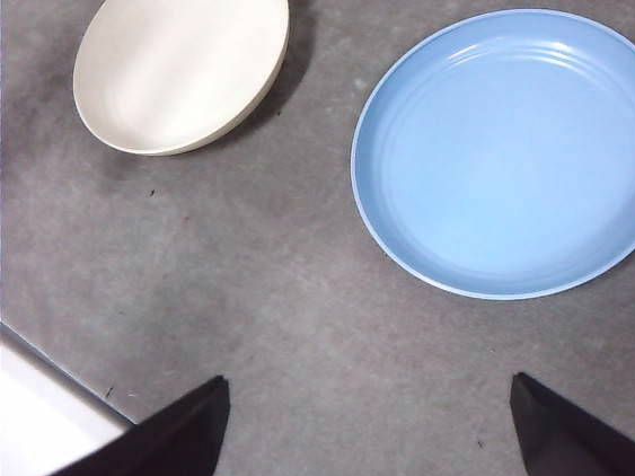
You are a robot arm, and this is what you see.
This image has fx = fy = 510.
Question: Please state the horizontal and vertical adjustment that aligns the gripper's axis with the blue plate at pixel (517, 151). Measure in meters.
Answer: right by 0.098m; up by 0.022m

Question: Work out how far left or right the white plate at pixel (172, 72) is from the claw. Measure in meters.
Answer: left by 0.170m

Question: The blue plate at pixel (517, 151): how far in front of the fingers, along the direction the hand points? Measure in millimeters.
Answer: approx. 240mm

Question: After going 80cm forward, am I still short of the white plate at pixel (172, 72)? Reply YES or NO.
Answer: NO

